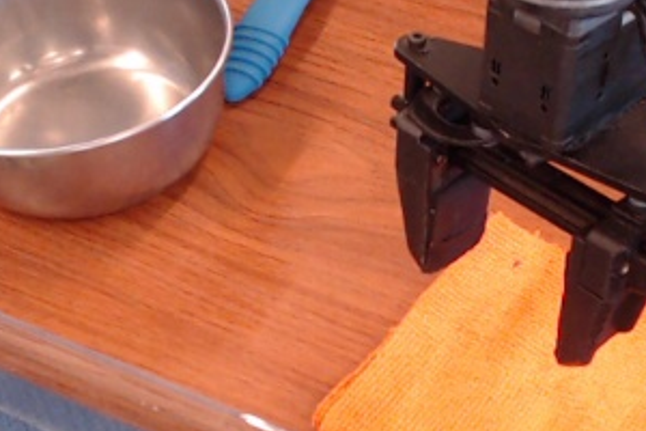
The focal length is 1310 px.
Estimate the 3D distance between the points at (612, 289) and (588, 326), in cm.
1.7
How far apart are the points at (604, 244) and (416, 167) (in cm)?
6.6
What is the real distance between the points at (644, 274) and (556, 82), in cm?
5.2
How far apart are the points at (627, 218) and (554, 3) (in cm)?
5.9
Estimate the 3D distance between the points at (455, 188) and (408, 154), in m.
0.02
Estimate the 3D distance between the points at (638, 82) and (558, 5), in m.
0.05
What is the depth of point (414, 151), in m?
0.36
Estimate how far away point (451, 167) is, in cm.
36.5
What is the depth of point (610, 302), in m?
0.32
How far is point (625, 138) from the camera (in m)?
0.33
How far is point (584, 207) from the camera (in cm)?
33.3
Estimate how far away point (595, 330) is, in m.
0.33
